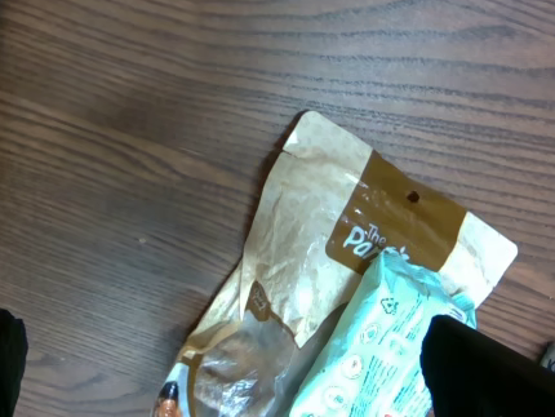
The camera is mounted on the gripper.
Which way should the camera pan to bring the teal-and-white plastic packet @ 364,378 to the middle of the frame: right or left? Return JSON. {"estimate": "right"}
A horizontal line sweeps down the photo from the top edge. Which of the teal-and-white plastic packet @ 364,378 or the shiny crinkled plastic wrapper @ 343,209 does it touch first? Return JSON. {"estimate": "the shiny crinkled plastic wrapper"}
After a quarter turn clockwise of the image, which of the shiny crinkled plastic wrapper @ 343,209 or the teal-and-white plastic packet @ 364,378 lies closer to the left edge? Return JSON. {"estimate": "the teal-and-white plastic packet"}
